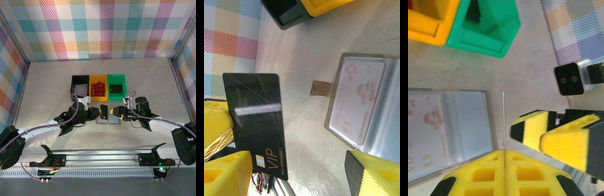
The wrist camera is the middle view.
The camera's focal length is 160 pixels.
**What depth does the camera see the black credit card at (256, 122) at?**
12.1cm

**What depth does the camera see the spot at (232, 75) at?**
11.8cm

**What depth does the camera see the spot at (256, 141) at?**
12.7cm

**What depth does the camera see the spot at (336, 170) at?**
20.8cm

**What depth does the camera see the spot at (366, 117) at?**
16.4cm

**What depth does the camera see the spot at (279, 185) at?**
36.4cm

